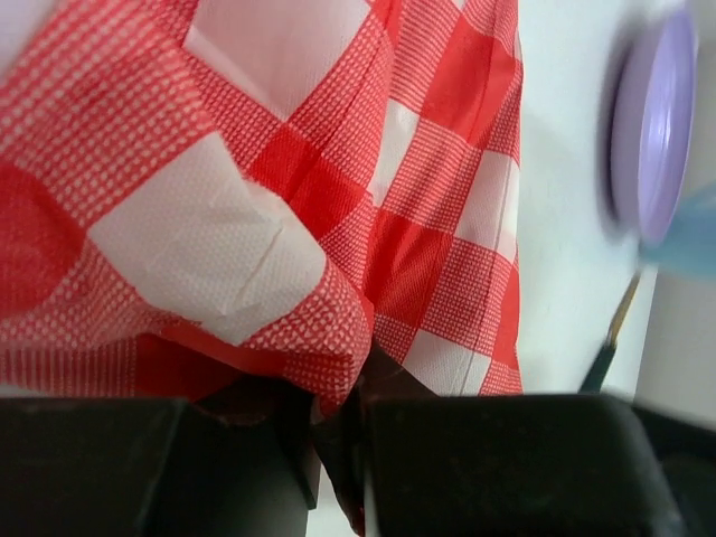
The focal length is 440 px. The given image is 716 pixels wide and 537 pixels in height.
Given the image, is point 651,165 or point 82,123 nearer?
point 82,123

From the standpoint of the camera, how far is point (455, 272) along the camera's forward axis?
0.149m

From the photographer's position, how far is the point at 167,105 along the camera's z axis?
0.072m

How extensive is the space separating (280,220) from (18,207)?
0.044 metres

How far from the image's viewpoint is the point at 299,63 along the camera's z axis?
0.108 m

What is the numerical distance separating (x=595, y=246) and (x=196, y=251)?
36.4 centimetres

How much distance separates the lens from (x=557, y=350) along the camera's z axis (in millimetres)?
326

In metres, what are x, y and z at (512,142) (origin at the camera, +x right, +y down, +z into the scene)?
(0.057, -0.050, 0.164)

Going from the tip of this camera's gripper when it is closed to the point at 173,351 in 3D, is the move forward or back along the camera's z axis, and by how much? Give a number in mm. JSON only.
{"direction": "back", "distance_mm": 52}

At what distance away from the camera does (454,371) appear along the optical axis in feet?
0.480

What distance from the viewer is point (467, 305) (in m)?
0.147

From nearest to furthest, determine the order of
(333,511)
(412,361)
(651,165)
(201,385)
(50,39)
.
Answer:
(50,39) < (201,385) < (412,361) < (333,511) < (651,165)

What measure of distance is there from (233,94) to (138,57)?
3.3 centimetres

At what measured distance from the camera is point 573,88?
0.276 metres

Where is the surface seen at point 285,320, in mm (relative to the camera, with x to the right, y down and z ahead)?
(-14, 9, 82)

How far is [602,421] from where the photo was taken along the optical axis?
32mm

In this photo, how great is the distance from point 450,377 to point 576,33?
24.4cm

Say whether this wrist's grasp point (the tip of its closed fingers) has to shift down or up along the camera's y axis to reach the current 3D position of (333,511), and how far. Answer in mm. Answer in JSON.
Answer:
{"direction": "down", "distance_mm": 76}

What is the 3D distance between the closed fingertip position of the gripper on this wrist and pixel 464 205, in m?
0.060

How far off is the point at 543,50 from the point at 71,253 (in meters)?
0.250

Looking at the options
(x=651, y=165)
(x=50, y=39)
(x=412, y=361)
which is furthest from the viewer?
(x=651, y=165)

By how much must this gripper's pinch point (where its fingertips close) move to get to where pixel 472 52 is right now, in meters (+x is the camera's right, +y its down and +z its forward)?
(0.047, -0.098, 0.009)

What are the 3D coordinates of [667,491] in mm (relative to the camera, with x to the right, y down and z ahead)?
(21, 15, 29)

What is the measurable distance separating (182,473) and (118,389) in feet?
0.211

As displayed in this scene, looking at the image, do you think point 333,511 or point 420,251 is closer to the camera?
point 420,251

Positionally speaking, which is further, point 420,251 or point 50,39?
point 420,251

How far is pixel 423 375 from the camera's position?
0.476 feet
